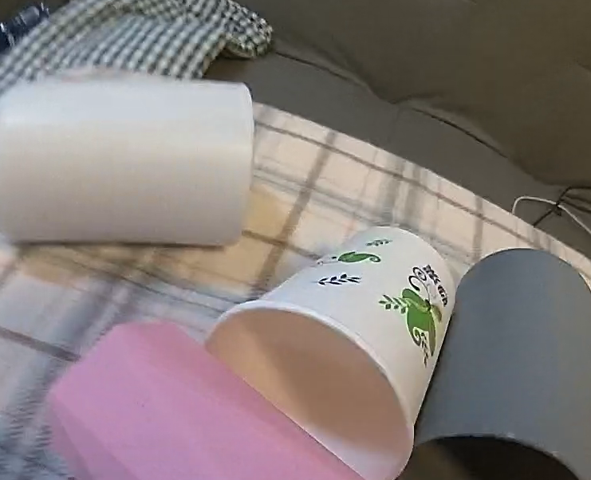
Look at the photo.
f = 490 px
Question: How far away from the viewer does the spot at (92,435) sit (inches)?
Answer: About 4.2in

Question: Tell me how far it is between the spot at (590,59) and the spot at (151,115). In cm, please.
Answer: About 82.0cm

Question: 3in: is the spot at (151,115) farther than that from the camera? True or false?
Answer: True

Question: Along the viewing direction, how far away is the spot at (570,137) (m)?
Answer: About 0.777m

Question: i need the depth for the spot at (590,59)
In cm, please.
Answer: About 69.5cm

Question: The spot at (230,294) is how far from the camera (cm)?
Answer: About 20.6cm

